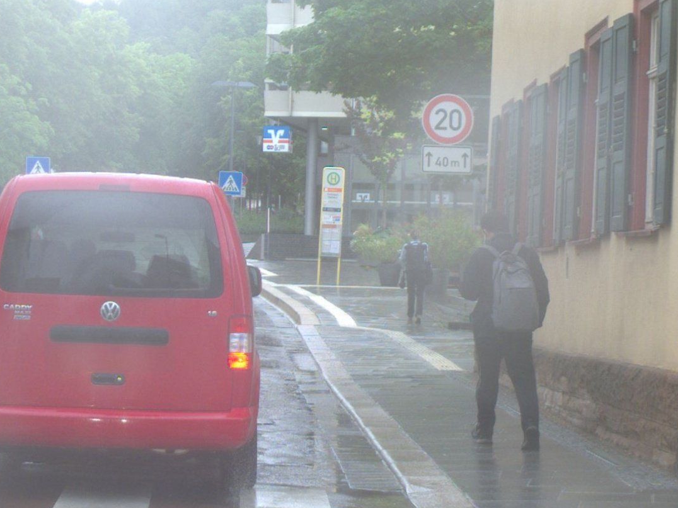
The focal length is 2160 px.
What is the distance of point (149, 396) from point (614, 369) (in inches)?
211

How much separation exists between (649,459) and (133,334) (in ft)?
14.1

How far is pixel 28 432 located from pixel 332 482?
2.62 meters

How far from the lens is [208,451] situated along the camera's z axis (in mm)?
11563

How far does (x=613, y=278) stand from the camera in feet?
54.6

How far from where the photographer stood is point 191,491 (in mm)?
11621

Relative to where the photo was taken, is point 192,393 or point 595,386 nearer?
point 192,393

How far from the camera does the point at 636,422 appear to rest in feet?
49.2

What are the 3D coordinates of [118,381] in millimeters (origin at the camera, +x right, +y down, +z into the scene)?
(-1188, 686, 11608)

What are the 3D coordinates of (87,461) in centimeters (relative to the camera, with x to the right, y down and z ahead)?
(-135, 111, 1160)

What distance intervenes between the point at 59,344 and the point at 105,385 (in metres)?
0.34

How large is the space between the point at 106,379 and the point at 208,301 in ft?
2.26

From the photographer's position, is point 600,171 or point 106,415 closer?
point 106,415

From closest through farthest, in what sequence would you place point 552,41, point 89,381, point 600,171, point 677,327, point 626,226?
point 89,381
point 677,327
point 626,226
point 600,171
point 552,41

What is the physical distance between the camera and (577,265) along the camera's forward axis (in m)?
18.6

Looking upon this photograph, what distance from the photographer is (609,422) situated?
52.9 ft

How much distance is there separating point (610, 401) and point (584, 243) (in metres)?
1.99

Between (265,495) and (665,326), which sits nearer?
(265,495)

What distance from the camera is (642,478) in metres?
13.2

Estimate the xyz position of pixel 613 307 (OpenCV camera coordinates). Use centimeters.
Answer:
(208, 40, 1653)

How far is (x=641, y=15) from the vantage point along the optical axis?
51.8ft

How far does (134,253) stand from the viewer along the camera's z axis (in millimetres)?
11653

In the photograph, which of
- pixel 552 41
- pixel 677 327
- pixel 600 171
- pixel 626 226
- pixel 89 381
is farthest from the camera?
pixel 552 41
